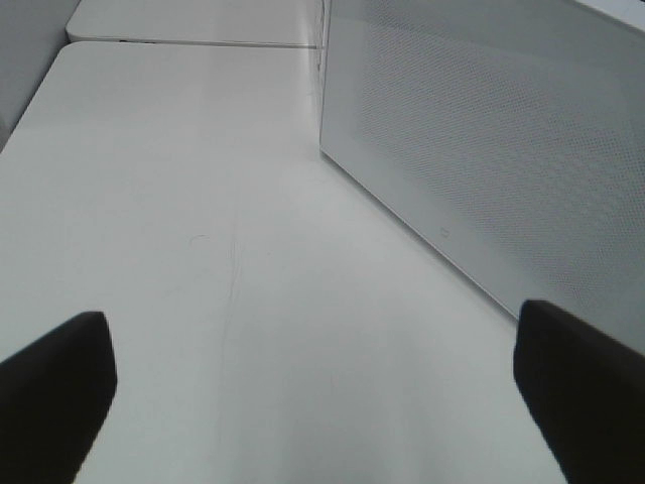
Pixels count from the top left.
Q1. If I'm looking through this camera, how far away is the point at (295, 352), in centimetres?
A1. Somewhere near 39.2 cm.

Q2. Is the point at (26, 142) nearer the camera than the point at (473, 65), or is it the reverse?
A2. The point at (473, 65).

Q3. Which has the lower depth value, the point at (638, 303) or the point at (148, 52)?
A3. The point at (638, 303) is nearer.

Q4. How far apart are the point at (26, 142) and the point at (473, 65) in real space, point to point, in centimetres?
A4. 47.0 cm

